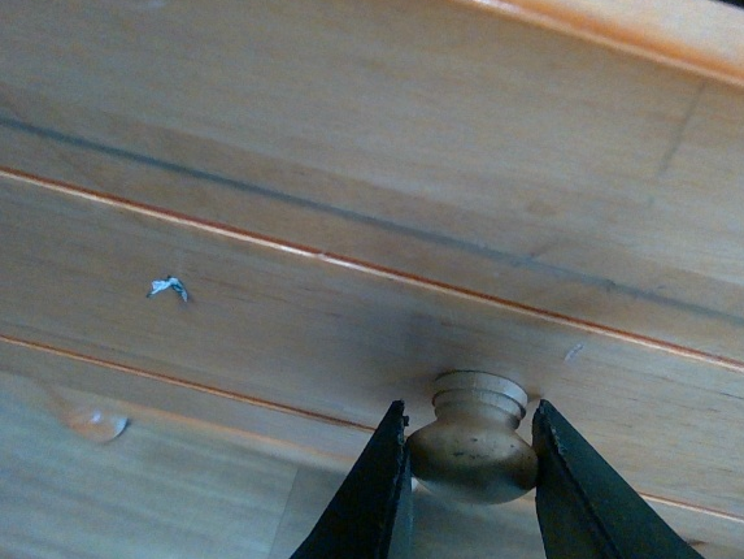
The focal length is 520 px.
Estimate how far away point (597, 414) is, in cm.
9.9
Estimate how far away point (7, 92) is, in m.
0.06
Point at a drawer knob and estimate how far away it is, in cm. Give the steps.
Pixel: (474, 440)
Edge pixels: (472, 371), (472, 503)
Size in the image = 503 − 371 = 132 px
True size ≈ 2.3 cm
Depth = focal length × true size ÷ size in the image = 520 × 2.3 ÷ 132 = 9.1 cm
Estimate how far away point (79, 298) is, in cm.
9.3
